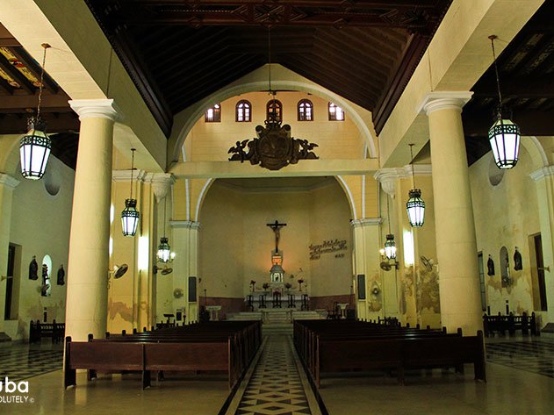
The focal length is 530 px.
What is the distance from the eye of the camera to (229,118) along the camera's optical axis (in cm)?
2461

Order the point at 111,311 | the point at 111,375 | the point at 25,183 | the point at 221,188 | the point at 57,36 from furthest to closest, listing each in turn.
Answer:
the point at 221,188 > the point at 25,183 > the point at 111,311 > the point at 111,375 > the point at 57,36

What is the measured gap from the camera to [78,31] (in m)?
7.85

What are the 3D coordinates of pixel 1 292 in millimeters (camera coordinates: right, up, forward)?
(-7596, -2347, 14529)

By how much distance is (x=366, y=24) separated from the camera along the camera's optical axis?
31.7ft

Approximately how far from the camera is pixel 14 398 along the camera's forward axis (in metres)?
6.38

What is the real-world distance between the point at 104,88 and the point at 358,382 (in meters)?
6.38

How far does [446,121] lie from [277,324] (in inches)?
674

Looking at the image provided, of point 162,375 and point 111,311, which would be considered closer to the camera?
point 162,375

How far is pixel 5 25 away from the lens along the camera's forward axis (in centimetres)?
695

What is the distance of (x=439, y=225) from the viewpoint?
9.15 m

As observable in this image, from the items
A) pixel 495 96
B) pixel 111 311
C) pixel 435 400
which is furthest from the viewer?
pixel 111 311

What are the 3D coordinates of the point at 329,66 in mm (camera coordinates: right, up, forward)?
(1451, 3892, 14468)

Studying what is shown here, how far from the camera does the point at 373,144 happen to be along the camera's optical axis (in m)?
15.5

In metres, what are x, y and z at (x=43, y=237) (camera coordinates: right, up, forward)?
(-8.42, -1.08, 19.00)

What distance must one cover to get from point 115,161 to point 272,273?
669 inches

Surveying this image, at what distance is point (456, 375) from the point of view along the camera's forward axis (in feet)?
25.9

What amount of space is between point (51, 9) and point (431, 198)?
9851mm

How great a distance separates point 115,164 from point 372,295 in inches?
463

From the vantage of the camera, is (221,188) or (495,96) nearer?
(495,96)

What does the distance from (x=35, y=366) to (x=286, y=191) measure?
23.2m

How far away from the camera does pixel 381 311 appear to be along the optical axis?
20.5 meters

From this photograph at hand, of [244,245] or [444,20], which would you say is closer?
[444,20]
